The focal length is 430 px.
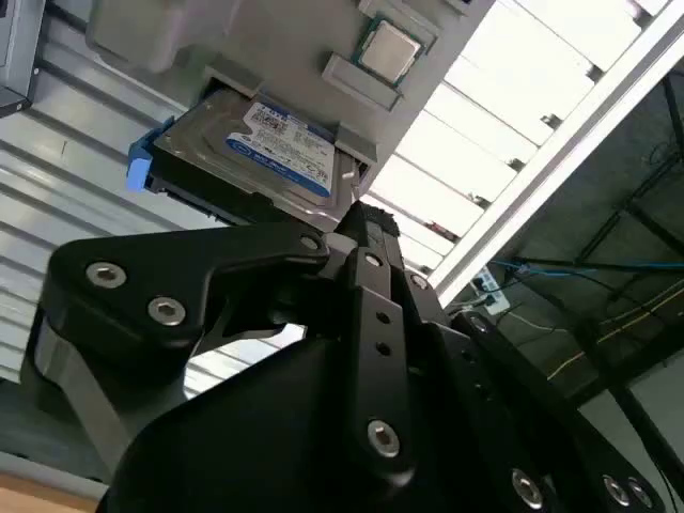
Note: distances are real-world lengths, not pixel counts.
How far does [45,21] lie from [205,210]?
0.735 ft

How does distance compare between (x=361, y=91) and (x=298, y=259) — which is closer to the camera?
(x=298, y=259)

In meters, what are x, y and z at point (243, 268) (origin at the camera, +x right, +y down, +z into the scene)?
(-0.021, 0.003, 0.094)

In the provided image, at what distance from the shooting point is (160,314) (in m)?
0.07

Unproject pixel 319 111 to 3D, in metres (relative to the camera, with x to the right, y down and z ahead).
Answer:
(-0.015, -0.103, 0.304)

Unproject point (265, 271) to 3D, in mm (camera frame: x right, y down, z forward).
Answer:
(-18, 4, 101)

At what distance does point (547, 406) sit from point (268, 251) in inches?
2.87

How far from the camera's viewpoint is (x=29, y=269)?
0.40 metres

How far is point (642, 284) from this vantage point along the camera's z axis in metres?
1.37

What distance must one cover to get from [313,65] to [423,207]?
14.4 centimetres

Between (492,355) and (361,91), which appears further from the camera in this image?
(361,91)

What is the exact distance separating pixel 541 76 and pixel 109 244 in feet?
1.04

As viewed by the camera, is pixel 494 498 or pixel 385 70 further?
pixel 385 70

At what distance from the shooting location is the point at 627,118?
1.11 m

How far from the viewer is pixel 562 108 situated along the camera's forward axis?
0.31 meters

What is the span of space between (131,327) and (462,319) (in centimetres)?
8.4

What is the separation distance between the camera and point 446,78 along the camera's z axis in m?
0.30

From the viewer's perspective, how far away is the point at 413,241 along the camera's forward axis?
37.7cm

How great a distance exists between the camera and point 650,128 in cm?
111.9

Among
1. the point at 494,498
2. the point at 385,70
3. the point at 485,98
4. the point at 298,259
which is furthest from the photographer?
the point at 485,98

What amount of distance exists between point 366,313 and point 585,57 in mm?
303

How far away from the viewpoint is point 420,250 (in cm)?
38.2

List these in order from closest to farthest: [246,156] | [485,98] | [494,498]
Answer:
[494,498], [246,156], [485,98]
